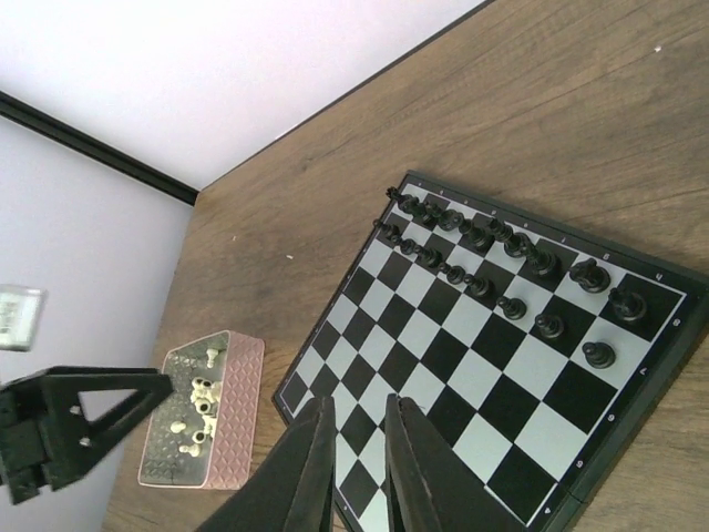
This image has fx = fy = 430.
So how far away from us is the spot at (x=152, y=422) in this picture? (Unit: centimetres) Around 57.3cm.
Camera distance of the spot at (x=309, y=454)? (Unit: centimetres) Around 6.7cm.
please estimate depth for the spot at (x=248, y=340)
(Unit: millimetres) Around 521mm.
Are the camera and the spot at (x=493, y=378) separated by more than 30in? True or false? False.
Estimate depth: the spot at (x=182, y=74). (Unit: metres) Around 0.658m.
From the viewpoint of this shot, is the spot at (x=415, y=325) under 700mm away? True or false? True.
